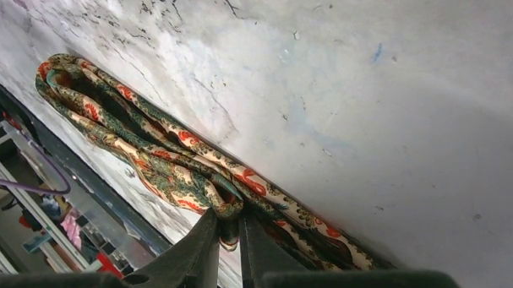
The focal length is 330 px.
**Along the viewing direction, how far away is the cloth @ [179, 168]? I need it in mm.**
137

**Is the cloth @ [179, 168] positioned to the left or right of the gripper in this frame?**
left

